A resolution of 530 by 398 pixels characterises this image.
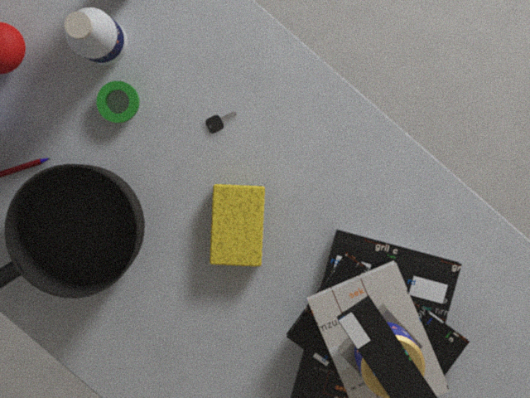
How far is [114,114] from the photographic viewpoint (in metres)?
1.550

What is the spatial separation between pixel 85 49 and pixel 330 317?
0.457 meters

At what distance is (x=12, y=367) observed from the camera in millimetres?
2465

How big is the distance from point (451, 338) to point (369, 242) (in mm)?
164

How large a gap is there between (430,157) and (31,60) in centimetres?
54.6

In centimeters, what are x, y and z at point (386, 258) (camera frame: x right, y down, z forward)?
(16.0, 7.8, 155.5)

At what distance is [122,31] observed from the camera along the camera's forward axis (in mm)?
1530

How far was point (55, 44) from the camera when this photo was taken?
1.565m

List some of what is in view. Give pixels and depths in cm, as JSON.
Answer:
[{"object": "key", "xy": [218, 122], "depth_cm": 156.6}]

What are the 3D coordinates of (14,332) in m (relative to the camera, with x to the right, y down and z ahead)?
(-0.524, 0.278, 2.462)

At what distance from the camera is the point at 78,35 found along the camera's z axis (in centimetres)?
133.4

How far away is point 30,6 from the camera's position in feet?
5.126

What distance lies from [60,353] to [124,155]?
28.0 cm

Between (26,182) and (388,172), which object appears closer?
(26,182)

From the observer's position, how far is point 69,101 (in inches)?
61.74

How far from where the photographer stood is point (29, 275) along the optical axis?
1.500 meters

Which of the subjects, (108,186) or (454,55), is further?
(454,55)

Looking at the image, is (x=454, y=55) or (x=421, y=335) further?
(x=454, y=55)
